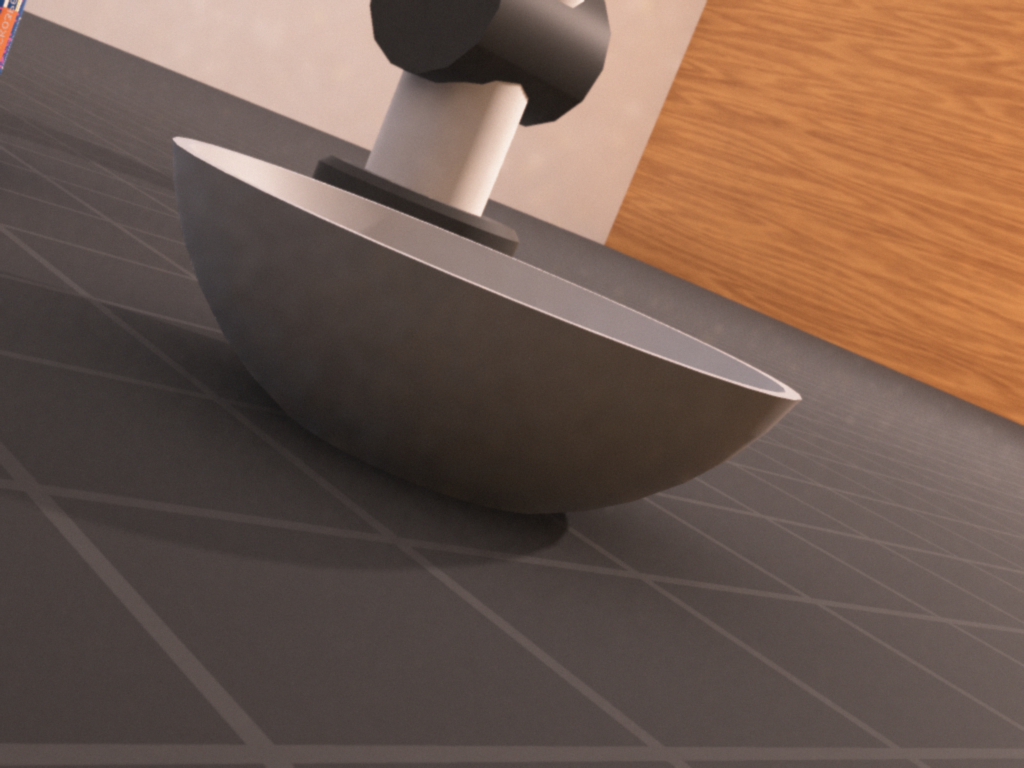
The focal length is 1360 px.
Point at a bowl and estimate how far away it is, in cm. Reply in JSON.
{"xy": [454, 349], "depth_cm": 19.5}
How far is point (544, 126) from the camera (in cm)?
431.5
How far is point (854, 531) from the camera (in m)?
0.382
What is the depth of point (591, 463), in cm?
21.1
